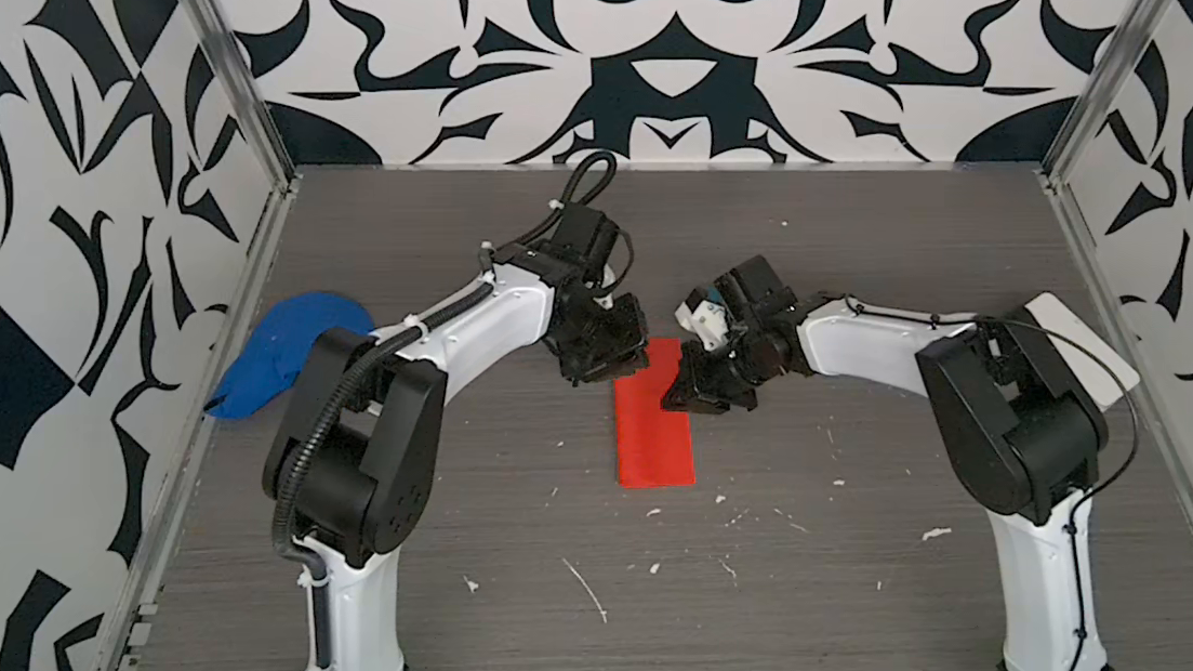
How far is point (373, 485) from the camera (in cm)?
51.3
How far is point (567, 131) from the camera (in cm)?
124.0
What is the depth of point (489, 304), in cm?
63.6
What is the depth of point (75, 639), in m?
0.82
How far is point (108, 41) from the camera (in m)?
0.89
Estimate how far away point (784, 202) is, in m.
1.27
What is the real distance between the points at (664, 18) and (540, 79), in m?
0.20
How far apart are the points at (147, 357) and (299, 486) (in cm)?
56.6
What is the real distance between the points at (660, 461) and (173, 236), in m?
0.65
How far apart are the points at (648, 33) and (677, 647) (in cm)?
75.1
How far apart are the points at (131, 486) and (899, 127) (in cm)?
111.9
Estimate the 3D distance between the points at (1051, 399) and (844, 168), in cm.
73.1
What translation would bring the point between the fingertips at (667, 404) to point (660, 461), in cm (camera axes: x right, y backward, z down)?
-1.0, 4.4, 5.8
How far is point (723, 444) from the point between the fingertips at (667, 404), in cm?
8.1
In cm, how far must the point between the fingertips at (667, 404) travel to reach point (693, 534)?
15.7
